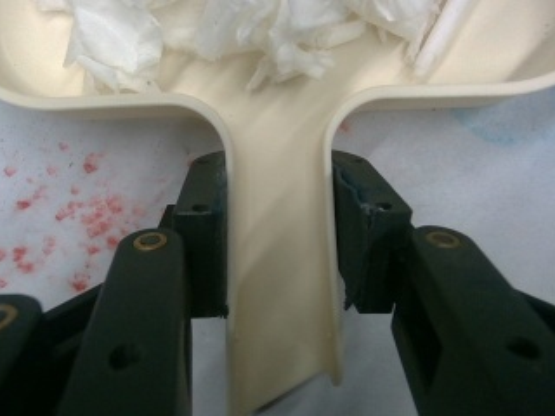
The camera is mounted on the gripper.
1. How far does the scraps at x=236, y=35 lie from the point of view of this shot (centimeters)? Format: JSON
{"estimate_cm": 9.7}
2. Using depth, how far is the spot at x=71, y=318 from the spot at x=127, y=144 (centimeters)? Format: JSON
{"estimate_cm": 6.9}
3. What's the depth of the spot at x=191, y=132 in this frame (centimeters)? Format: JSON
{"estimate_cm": 10.9}
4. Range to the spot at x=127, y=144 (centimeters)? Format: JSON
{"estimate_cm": 11.4}
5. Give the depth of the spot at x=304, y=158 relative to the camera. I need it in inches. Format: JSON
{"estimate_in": 4.0}
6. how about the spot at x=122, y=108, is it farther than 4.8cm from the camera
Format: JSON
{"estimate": true}
